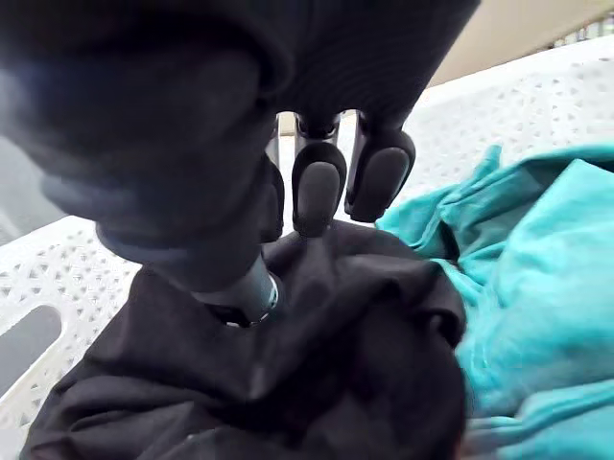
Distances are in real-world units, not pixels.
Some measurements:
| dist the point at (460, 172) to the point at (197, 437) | 20.5 cm |
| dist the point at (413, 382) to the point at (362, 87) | 9.3 cm |
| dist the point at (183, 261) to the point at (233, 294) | 2.5 cm |
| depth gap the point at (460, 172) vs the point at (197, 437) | 11.1 cm |
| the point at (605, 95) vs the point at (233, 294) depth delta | 5.7 cm |
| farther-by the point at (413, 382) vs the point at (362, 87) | 3.4 cm |
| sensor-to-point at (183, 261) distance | 6.5 cm |
